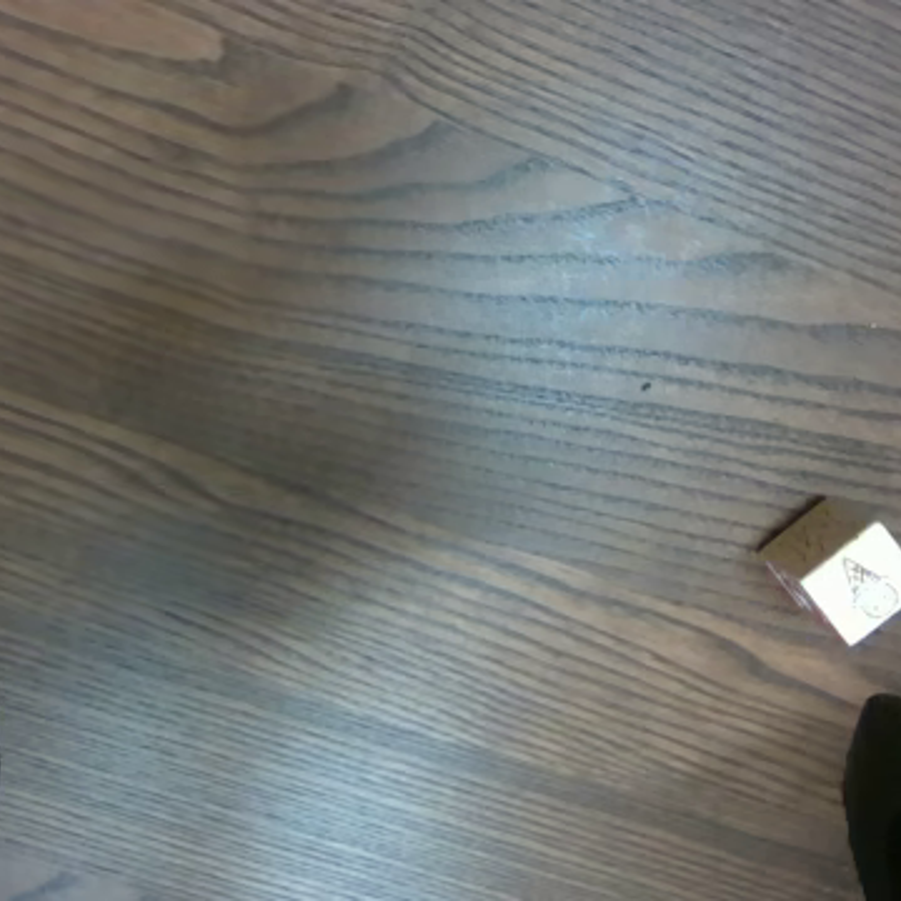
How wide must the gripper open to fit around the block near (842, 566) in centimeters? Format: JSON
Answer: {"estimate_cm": 3.4}
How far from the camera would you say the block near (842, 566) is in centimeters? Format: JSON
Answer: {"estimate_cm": 24.8}
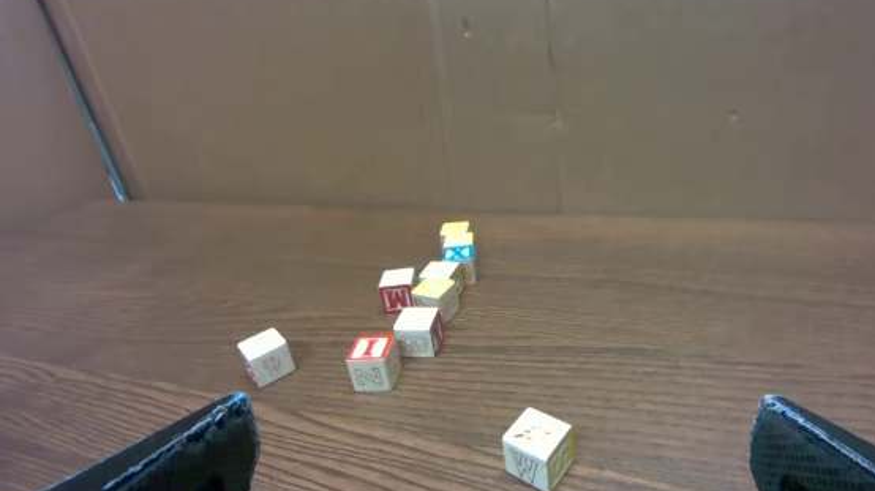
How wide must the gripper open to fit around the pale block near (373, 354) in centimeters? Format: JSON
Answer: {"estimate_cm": 3.9}
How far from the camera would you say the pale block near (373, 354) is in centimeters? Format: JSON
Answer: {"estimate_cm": 37.6}
